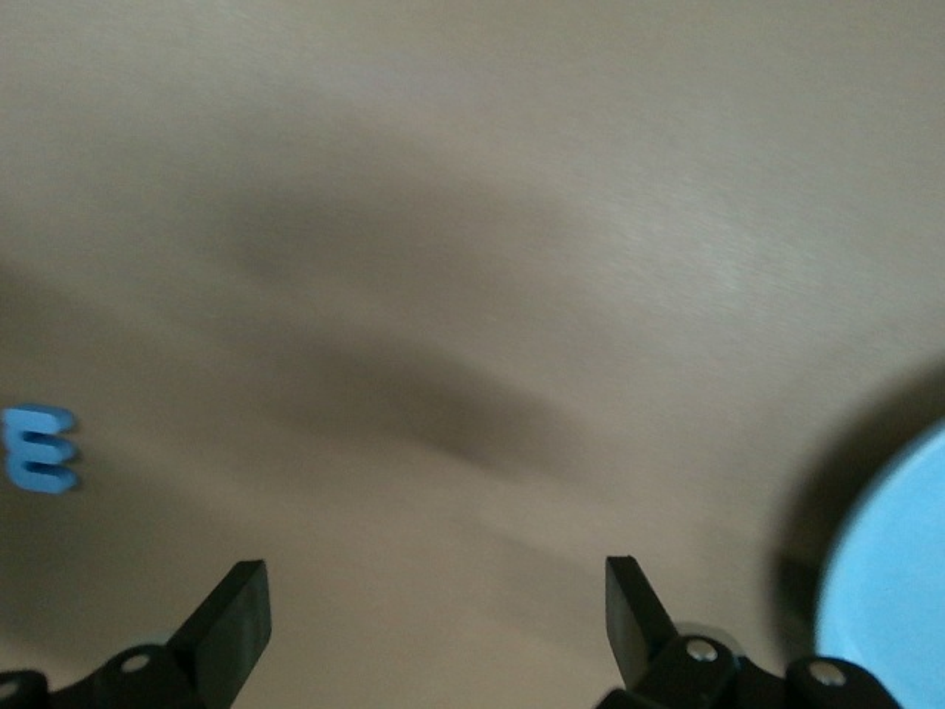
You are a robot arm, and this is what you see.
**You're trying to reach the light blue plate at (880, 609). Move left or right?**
right

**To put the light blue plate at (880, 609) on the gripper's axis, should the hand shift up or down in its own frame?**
down

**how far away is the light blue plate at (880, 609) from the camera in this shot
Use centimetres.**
22.3 centimetres

